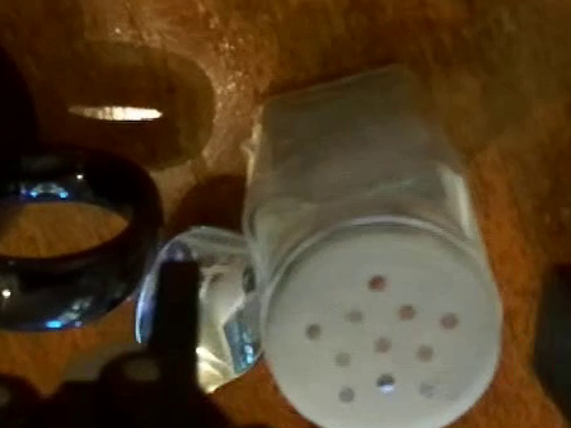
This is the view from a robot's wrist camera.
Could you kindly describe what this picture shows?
A clear shaker with a pale, perforated lid lies on a brown surface beside a shiny clear object and a dark glossy ring, with dark shapes along the edges of the view.

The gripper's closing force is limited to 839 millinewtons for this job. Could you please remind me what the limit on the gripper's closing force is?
The closing force is limited to 839 millinewtons.

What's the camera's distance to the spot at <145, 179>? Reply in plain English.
Estimated at 9.3 inches.

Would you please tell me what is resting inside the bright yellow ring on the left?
The ring on the left is dark and shiny rather than bright yellow, and only the brown surface shows through its middle.

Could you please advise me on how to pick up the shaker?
Grip it gently around its clear body and keep the holes in its lid from tipping downward, so that nothing spills out.

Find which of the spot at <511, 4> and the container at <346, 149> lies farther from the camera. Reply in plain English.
That's the spot at <511, 4>.

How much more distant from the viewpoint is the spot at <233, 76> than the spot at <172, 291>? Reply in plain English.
Just about 4.0 inches.

